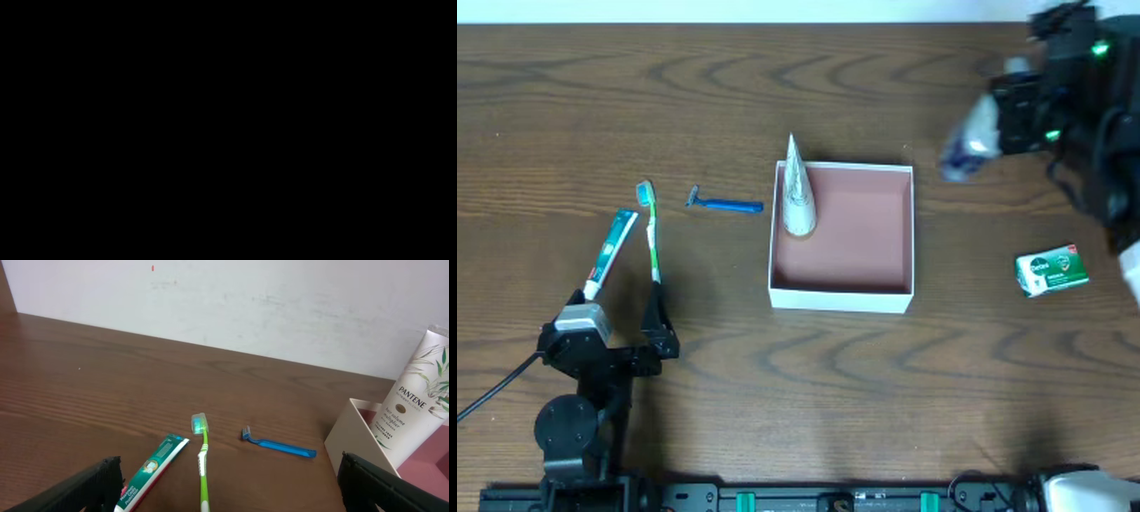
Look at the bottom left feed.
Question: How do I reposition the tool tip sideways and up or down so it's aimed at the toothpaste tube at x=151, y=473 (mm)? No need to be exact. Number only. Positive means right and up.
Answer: -81, -123

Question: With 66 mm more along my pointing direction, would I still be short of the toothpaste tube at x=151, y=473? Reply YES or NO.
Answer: YES.

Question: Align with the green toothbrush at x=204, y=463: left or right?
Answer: left

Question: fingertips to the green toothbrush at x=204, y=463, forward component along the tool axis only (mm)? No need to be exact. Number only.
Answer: 141

